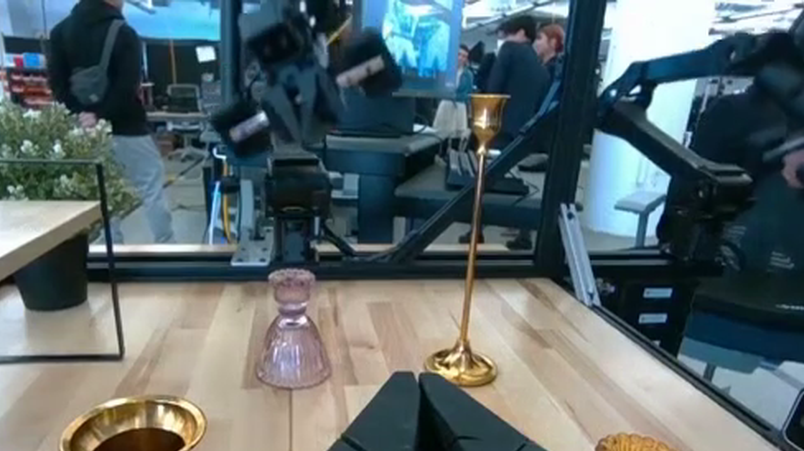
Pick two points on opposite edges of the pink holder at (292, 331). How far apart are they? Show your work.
True span ~ 10.4 cm
Edge pixels: (293, 269), (293, 389)
Span in the image = 389 - 269 = 120 px
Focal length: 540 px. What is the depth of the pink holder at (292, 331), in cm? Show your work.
Distance = focal length * true span / span in the image = 540 * 10.4 / 120 = 46.8 cm
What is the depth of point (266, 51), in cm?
49.0
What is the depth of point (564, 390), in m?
0.472
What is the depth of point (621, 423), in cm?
42.4
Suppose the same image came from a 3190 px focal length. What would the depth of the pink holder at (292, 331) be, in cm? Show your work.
Distance = focal length * true span / span in the image = 3190 * 10.4 / 120 = 276.5 cm
